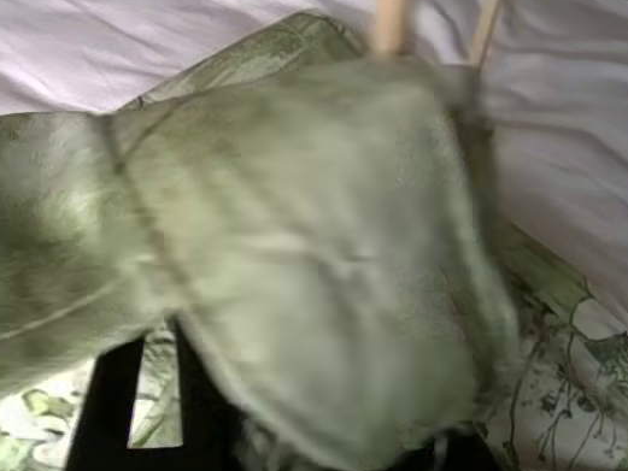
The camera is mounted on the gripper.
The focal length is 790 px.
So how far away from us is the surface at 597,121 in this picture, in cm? about 49.1 cm
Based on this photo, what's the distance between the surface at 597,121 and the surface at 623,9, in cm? about 13.6 cm
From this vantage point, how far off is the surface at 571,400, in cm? about 36.9 cm
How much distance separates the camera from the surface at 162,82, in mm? about 420 mm
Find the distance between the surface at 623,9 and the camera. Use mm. about 583 mm
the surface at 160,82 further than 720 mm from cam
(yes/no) no
